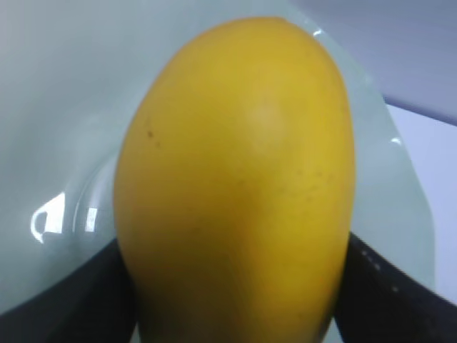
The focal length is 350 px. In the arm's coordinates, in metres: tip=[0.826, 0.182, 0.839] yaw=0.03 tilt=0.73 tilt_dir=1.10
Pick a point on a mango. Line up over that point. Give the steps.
Mango: pixel (235, 186)
Where the gripper would land: (235, 251)
Gap right in the picture ~ -0.022 m
Gap up in the picture ~ 0.014 m
Picture right, in the arm's axes = (cos(yaw), sin(yaw)) = (cos(0.03), sin(0.03)) = (1.000, 0.030)
Picture up, in the arm's axes = (-sin(yaw), cos(yaw)) = (-0.030, 1.000)
Move = gap right * picture right + gap up * picture up = -0.022 * (1.000, 0.030) + 0.014 * (-0.030, 1.000) = (-0.022, 0.013) m
Target = tip + move = (0.826, 0.182) + (-0.022, 0.013) = (0.804, 0.195) m
Length of the move = sqrt((-0.022)**2 + 0.013**2) = 0.026 m
Already lined up (within 0.02 m)? 0.026 >= 0.02, so no
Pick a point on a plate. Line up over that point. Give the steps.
Plate: pixel (57, 106)
Where the gripper would land: (235, 251)
Gap right in the picture ~ -0.063 m
Gap up in the picture ~ 0.063 m
Picture right, in the arm's axes = (cos(yaw), sin(yaw)) = (cos(0.03), sin(0.03)) = (1.000, 0.030)
Picture up, in the arm's axes = (-sin(yaw), cos(yaw)) = (-0.030, 1.000)
Move = gap right * picture right + gap up * picture up = -0.063 * (1.000, 0.030) + 0.063 * (-0.030, 1.000) = (-0.065, 0.061) m
Target = tip + move = (0.826, 0.182) + (-0.065, 0.061) = (0.761, 0.243) m
Length of the move = sqrt((-0.065)**2 + 0.061**2) = 0.089 m
Already lined up (within 0.02 m)? 0.089 >= 0.02, so no
